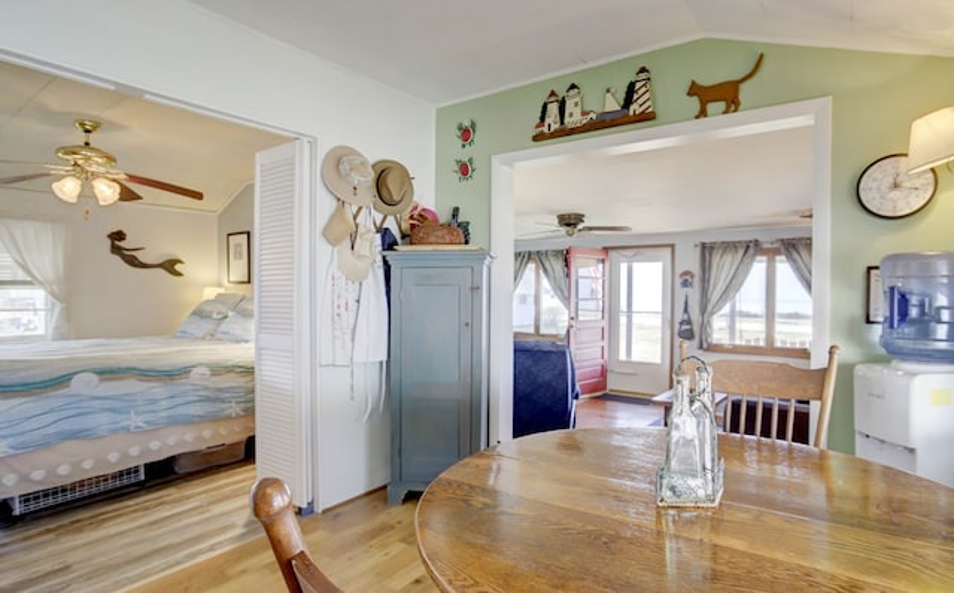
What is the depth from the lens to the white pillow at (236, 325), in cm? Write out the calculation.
Edges: (214, 334), (253, 334)
Actual span across the line of sight ≈ 33.7 cm
Span in the image = 253 - 214 = 39 px
Focal length ≈ 500 px
Distance from the camera = focal length × actual span / span in the image = 500 × 33.7 / 39 = 432.1 cm
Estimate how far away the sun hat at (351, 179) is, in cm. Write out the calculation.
Edges: (348, 146), (348, 203)
Actual span across the line of sight ≈ 31.9 cm
Span in the image = 203 - 146 = 57 px
Distance from the camera = focal length × actual span / span in the image = 500 × 31.9 / 57 = 279.8 cm
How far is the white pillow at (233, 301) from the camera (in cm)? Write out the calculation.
Edges: (213, 299), (249, 300)
Actual span across the line of sight ≈ 34.1 cm
Span in the image = √((249 - 213)² + (300 - 299)²) = 36 px
Distance from the camera = focal length × actual span / span in the image = 500 × 34.1 / 36 = 473.6 cm
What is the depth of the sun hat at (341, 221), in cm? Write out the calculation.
Edges: (349, 207), (329, 244)
Actual span across the line of sight ≈ 23.2 cm
Span in the image = √((349 - 329)² + (244 - 207)²) = 42 px
Distance from the camera = focal length × actual span / span in the image = 500 × 23.2 / 42 = 276.2 cm
